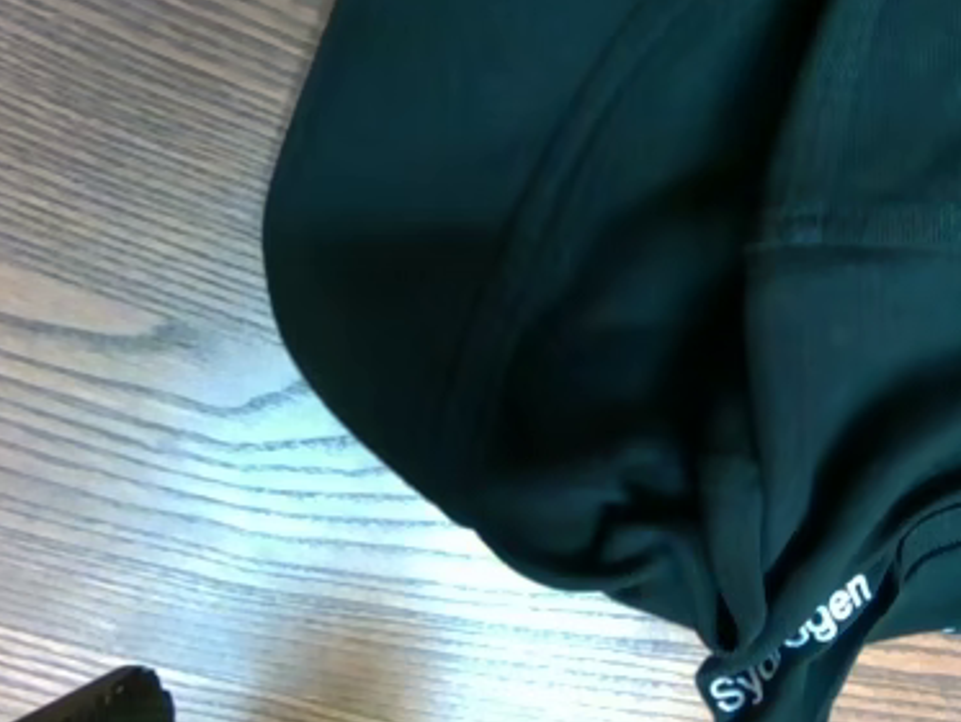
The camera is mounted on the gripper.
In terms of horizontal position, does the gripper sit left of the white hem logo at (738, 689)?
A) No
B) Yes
B
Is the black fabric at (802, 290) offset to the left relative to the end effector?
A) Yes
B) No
B
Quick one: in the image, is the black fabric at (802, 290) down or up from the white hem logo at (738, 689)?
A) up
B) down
A
